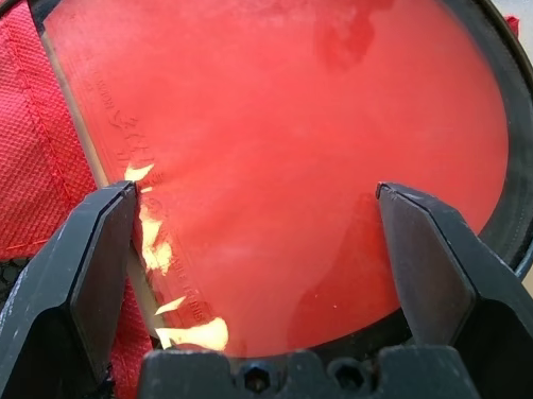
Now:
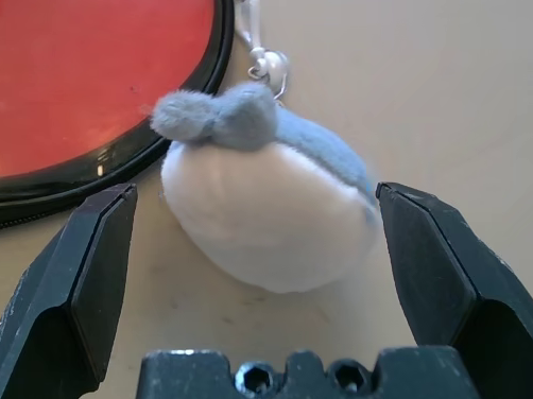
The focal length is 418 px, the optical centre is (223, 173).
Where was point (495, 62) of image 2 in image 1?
out of view
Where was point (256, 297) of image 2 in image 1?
out of view
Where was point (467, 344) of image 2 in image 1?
on the gripper
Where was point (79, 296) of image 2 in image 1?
on the gripper
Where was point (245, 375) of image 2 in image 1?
on the gripper
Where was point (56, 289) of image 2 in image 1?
on the gripper
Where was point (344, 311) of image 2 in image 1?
out of view
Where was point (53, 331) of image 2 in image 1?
on the gripper
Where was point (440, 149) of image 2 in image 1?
out of view
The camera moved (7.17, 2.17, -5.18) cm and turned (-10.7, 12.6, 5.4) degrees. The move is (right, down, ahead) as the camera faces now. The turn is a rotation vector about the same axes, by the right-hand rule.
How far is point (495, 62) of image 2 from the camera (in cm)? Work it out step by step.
Match in image 1: out of view, so can't triangulate
Estimated depth ≈ 26.6 cm
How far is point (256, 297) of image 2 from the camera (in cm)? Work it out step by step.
Match in image 1: out of view, so can't triangulate
Estimated depth ≈ 20.1 cm
